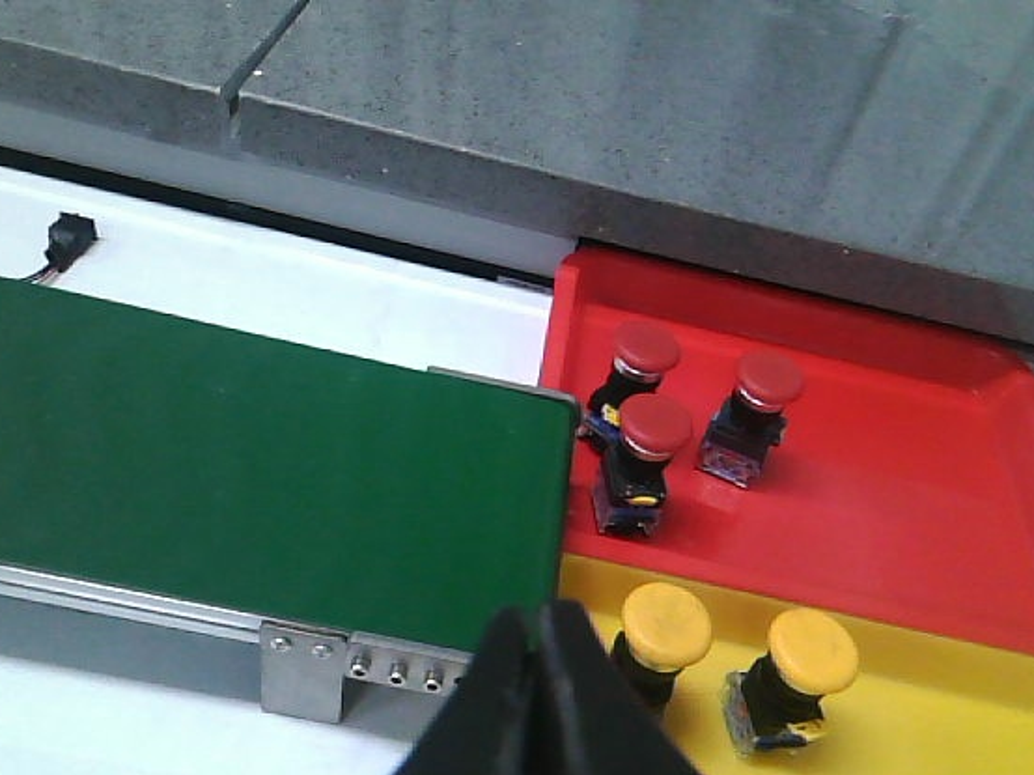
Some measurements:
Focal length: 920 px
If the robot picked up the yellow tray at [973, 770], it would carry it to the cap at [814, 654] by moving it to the left in the frame.
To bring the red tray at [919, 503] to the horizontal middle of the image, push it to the left.
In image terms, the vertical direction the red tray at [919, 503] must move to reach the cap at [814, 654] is down.
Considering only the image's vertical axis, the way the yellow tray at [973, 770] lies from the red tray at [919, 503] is down.
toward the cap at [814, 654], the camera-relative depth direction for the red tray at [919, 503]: closer
